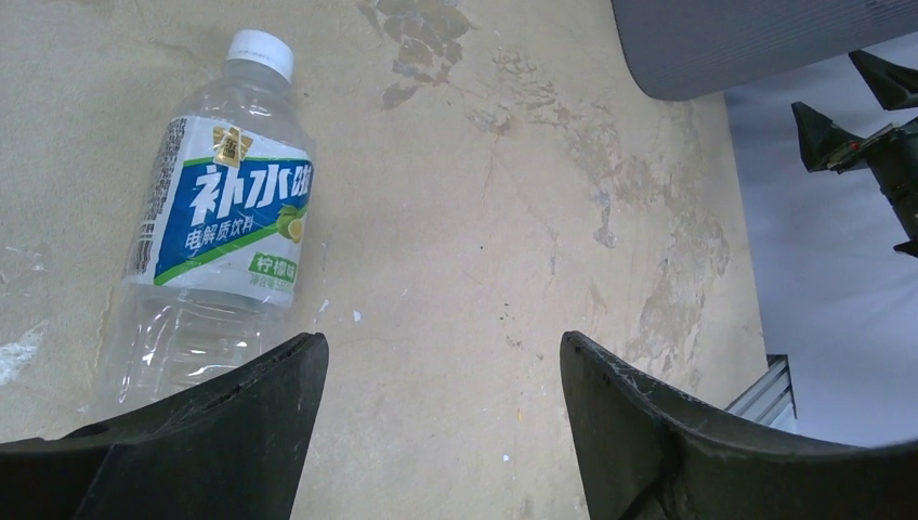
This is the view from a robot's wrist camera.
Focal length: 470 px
<question>Does the distance from the fingertips to the white cap located at x=257, y=46, in a straight line, come to more than 0.22 metres? Answer yes or no.</question>
<answer>No.</answer>
<question>Assuming the fingertips can cover 0.053 metres in a straight line, is the bottle too far for them to reach? Answer yes or no.</question>
<answer>Yes.</answer>
